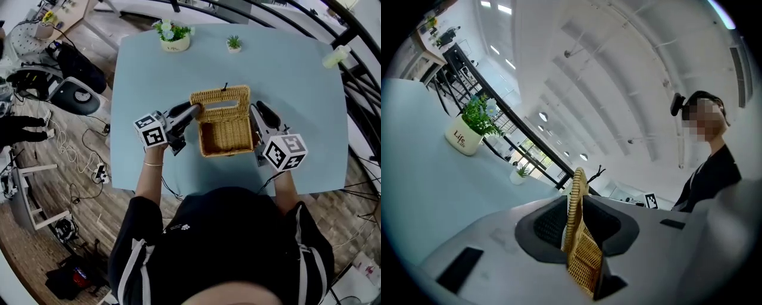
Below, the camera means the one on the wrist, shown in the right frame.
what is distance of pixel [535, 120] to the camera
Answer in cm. Approximately 601.7 centimeters.
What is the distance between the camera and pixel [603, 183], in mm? Estimated at 4494 millimeters.
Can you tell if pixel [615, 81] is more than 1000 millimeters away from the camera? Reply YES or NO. YES
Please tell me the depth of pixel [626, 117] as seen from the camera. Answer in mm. 2624 millimeters from the camera.
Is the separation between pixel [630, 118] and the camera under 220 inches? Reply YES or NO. YES
